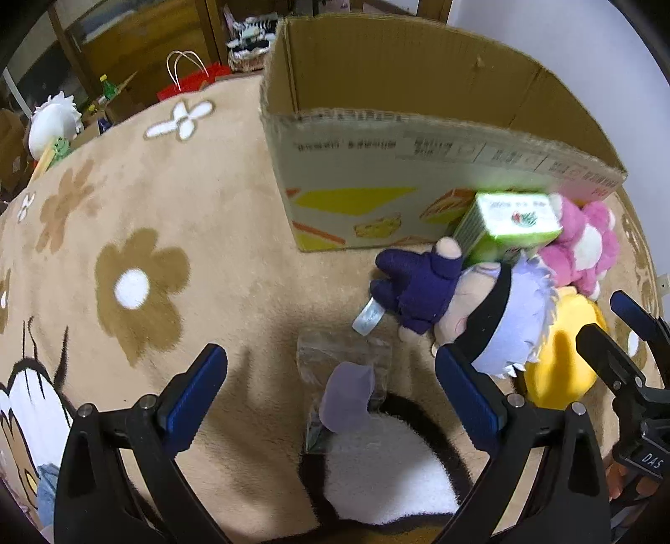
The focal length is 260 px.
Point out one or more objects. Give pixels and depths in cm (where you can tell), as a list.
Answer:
- red bag (189, 80): 51.4 cm
- white plush (55, 121)
- yellow plush pouch (561, 360)
- blanket (168, 234): 17.9 cm
- green carton (506, 226): 10.0 cm
- open cardboard box (377, 176): 10.0 cm

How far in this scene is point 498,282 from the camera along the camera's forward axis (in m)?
0.109

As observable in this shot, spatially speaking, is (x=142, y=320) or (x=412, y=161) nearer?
(x=412, y=161)

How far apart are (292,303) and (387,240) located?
73mm

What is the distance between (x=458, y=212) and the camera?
0.131 metres

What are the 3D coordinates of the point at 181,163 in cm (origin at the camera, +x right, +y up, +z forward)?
(-14.6, 10.8, 20.5)

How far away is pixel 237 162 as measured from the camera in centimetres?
20.1

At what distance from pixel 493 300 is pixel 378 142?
0.090 m

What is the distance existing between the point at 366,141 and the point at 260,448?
0.171 meters

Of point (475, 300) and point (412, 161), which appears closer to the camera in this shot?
point (412, 161)

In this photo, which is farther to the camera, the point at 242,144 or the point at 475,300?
the point at 242,144

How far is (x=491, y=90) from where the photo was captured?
0.542 ft

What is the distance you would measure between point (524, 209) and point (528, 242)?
0.017 meters

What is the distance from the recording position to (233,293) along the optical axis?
163mm

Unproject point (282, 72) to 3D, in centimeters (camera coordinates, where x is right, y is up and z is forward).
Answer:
(-2.9, 12.0, 11.8)

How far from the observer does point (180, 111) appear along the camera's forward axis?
0.779 ft

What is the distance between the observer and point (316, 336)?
0.154 meters

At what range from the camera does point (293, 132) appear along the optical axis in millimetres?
74
